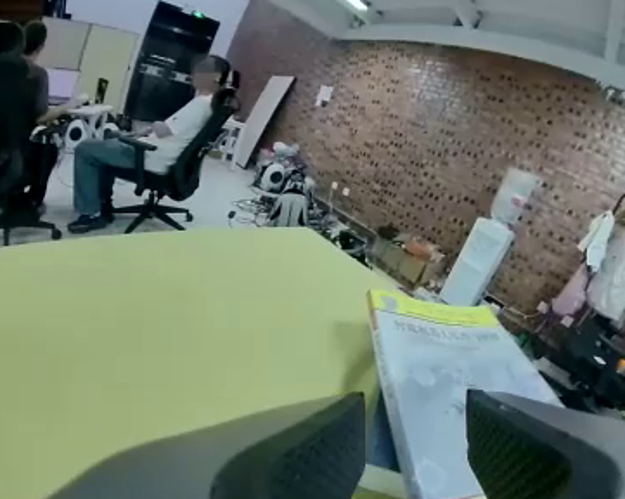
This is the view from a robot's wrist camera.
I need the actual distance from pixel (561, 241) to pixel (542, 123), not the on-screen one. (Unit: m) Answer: 1.10
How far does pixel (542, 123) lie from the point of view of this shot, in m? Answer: 1.59
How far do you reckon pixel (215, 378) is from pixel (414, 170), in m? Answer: 2.82
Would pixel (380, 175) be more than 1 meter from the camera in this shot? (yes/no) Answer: Yes.
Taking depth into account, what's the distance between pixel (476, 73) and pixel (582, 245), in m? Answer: 2.04
